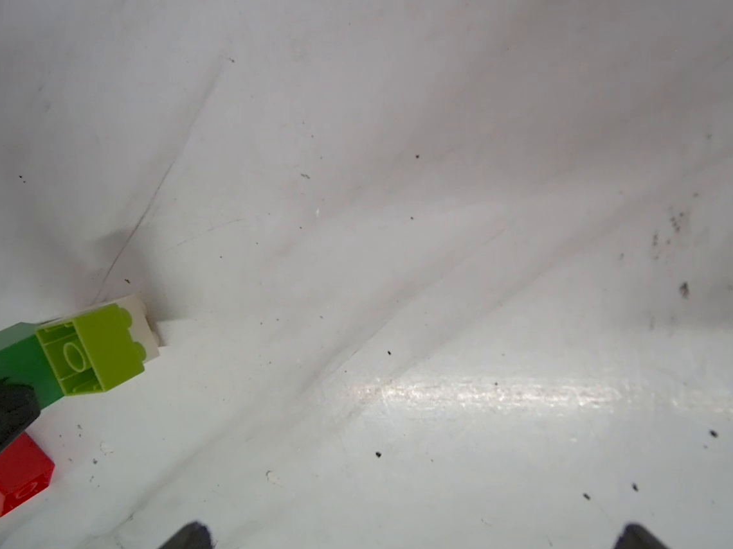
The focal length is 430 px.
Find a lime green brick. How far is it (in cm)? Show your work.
Pixel: (92, 351)
Opposite edges: (81, 314), (105, 390)
Size in pixels = sqrt((105 - 81)**2 + (390 - 314)**2) = 80 px
Real size ~ 3.2 cm
Depth = focal length * real size / size in pixels = 430 * 3.2 / 80 = 17.2 cm
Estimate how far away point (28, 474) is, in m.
0.303
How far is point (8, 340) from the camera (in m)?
0.192
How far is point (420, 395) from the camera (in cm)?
17.1
